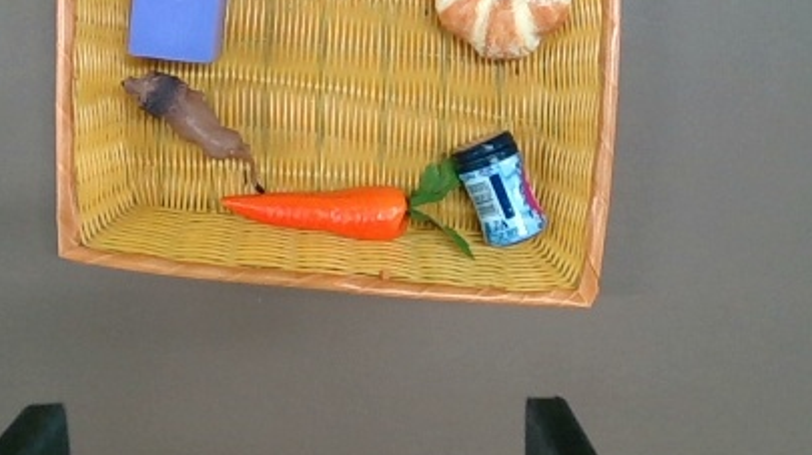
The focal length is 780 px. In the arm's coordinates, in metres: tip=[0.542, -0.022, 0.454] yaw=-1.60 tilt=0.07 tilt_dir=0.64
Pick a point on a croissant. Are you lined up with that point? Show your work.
Croissant: at (504, 15)
Going straight down, the gripper lands at: (358, 171)
Error right in the image ≈ 0.107 m
Error up in the image ≈ 0.116 m
Image right, in the arm's axes = (cos(yaw), sin(yaw)) = (cos(-1.60), sin(-1.60)) = (-0.029, -1.000)
Image up, in the arm's axes = (-sin(yaw), cos(yaw)) = (1.000, -0.029)
Move = error right × image right + error up × image up = 0.107 × (-0.029, -1.000) + 0.116 × (1.000, -0.029) = (0.113, -0.110) m
Target = tip + move = (0.542, -0.022) + (0.113, -0.110) = (0.655, -0.132) m
Distance to move = √(0.113² + (-0.110)²) = 0.158 m
Lined up (within 0.02 m)? 0.158 ≥ 0.02, so no
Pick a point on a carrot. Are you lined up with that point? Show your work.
Carrot: at (361, 211)
Going straight down, the gripper lands at: (358, 171)
Error right in the image ≈ 0.004 m
Error up in the image ≈ -0.028 m
Image right, in the arm's axes = (cos(yaw), sin(yaw)) = (cos(-1.60), sin(-1.60)) = (-0.029, -1.000)
Image up, in the arm's axes = (-sin(yaw), cos(yaw)) = (1.000, -0.029)
Move = error right × image right + error up × image up = 0.004 × (-0.029, -1.000) + (-0.028) × (1.000, -0.029) = (-0.028, -0.003) m
Target = tip + move = (0.542, -0.022) + (-0.028, -0.003) = (0.514, -0.025) m
Distance to move = √((-0.028)² + (-0.003)²) = 0.028 m
Lined up (within 0.02 m)? 0.028 ≥ 0.02, so no
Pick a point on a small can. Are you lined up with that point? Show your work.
Small can: at (492, 167)
Going straight down, the gripper lands at: (358, 171)
Error right in the image ≈ 0.099 m
Error up in the image ≈ 0.007 m
Image right, in the arm's axes = (cos(yaw), sin(yaw)) = (cos(-1.60), sin(-1.60)) = (-0.029, -1.000)
Image up, in the arm's axes = (-sin(yaw), cos(yaw)) = (1.000, -0.029)
Move = error right × image right + error up × image up = 0.099 × (-0.029, -1.000) + 0.007 × (1.000, -0.029) = (0.004, -0.099) m
Target = tip + move = (0.542, -0.022) + (0.004, -0.099) = (0.546, -0.121) m
Distance to move = √(0.004² + (-0.099)²) = 0.099 m
Lined up (within 0.02 m)? 0.099 ≥ 0.02, so no
